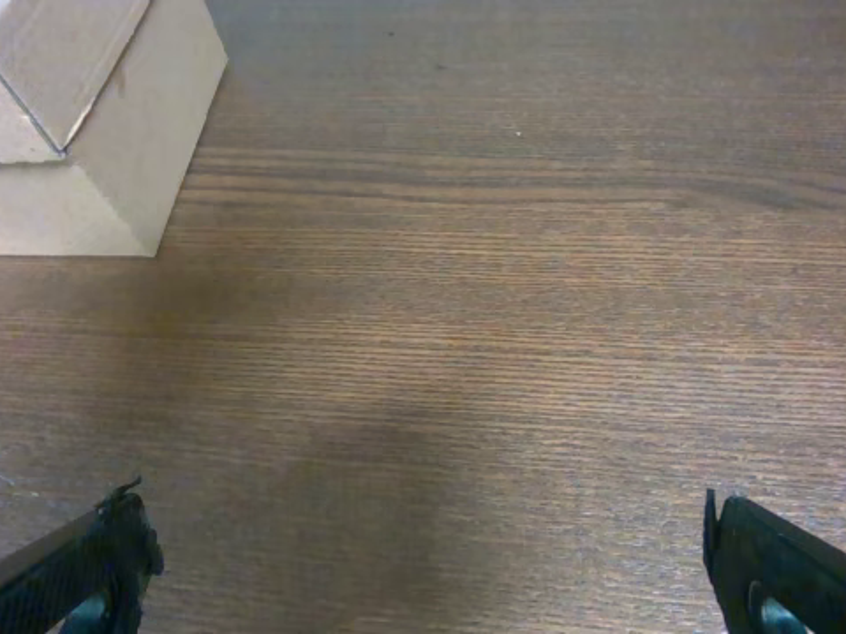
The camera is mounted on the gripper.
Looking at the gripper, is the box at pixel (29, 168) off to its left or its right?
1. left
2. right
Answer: 1
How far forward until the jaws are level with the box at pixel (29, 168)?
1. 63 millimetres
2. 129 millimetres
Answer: 2
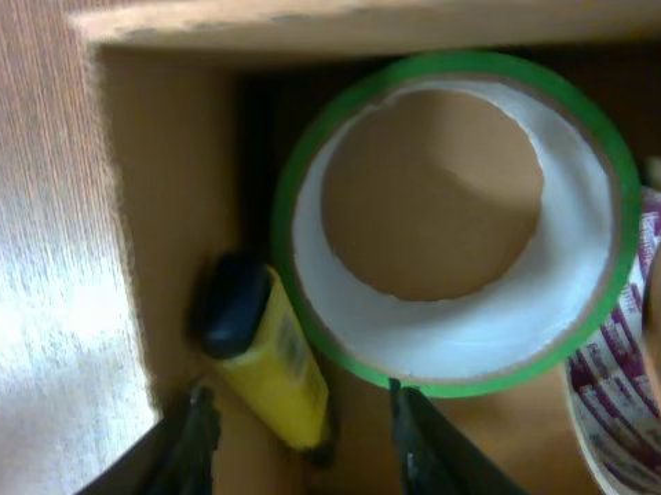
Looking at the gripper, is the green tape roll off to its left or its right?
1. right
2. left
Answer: 1
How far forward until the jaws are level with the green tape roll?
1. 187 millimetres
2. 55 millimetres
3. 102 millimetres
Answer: 2
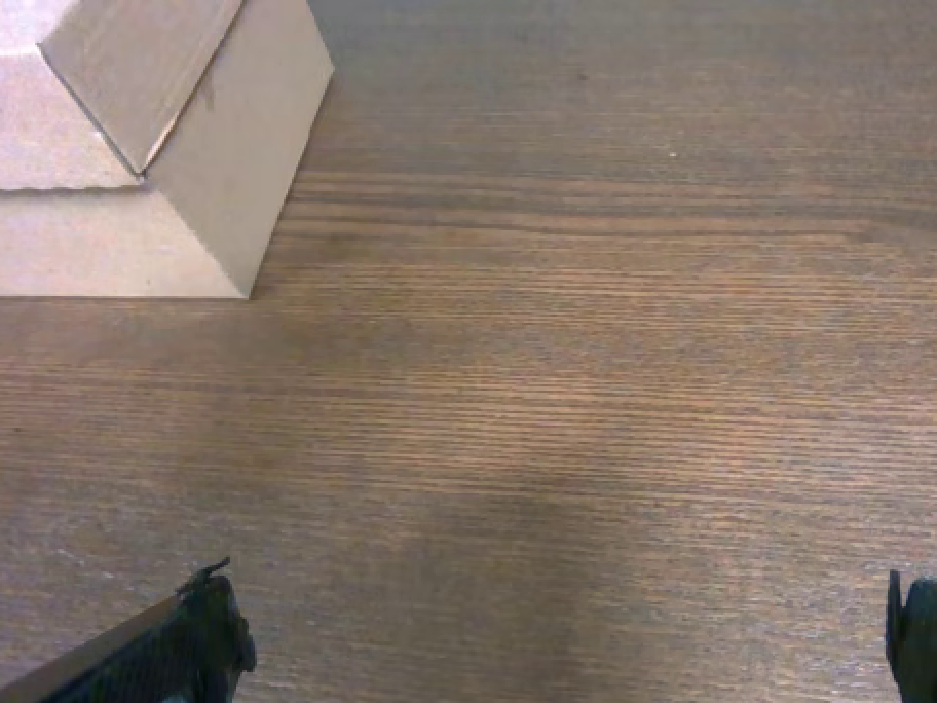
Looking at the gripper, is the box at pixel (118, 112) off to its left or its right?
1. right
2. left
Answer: 2
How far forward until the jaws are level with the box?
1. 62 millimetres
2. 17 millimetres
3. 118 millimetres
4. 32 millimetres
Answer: 3
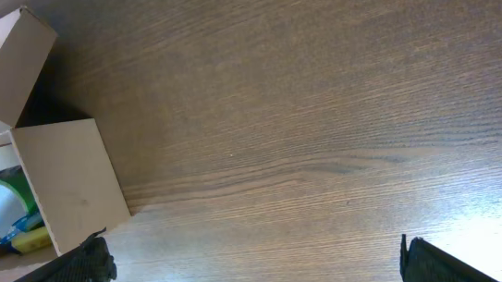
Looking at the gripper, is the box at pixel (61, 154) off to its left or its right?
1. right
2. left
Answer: 2
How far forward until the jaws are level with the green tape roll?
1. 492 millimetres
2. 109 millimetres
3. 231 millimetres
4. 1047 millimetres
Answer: 3
